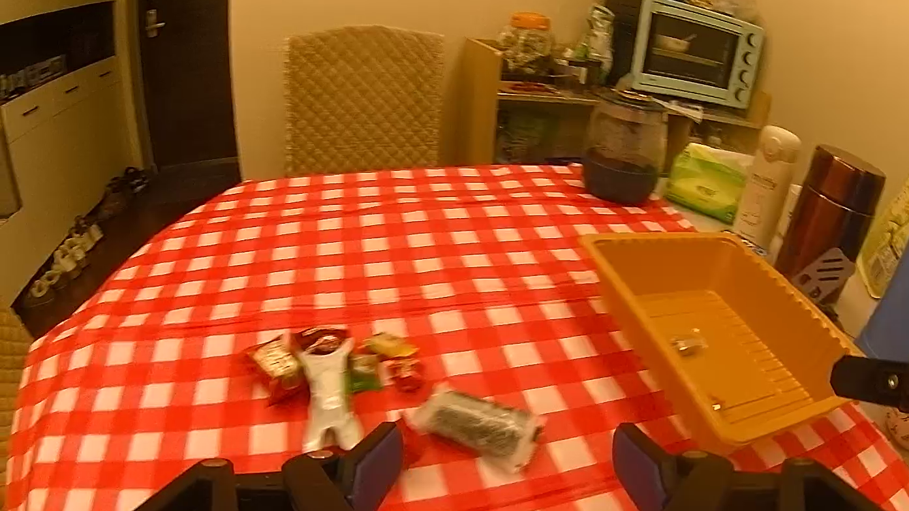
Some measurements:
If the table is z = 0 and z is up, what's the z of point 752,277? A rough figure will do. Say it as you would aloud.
Five centimetres
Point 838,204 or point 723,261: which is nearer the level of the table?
Point 723,261
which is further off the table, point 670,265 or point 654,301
Point 670,265
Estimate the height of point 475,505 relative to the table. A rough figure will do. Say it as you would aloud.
Zero centimetres
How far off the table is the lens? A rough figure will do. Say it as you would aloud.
Twenty-nine centimetres
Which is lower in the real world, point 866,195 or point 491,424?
Point 491,424
